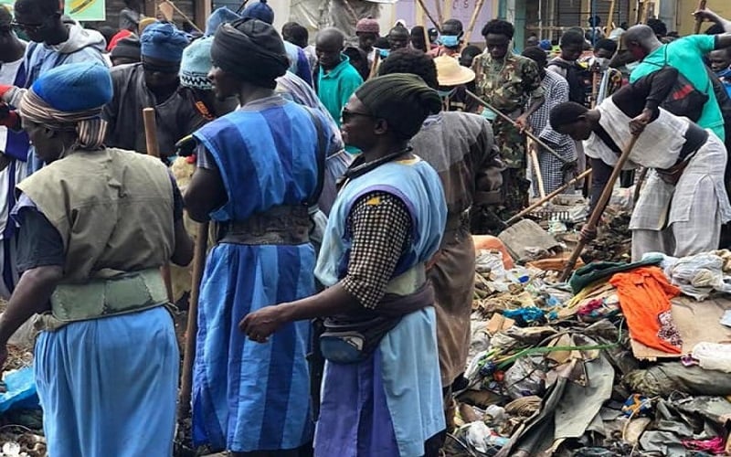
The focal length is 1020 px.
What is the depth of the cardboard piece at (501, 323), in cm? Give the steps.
Endpoints: (487, 323), (514, 323)
True size: about 16.0 cm
Apparent size = 514 - 487 = 27 px
Distance = focal length * true size / apparent size = 1020 * 16.0 / 27 = 604.4 cm
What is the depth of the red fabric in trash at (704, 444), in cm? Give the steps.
Endpoints: (686, 447), (724, 443)
True size: about 17.5 cm
Apparent size = sqrt((724 - 686)^2 + (447 - 443)^2) = 38 px
Distance = focal length * true size / apparent size = 1020 * 17.5 / 38 = 469.7 cm
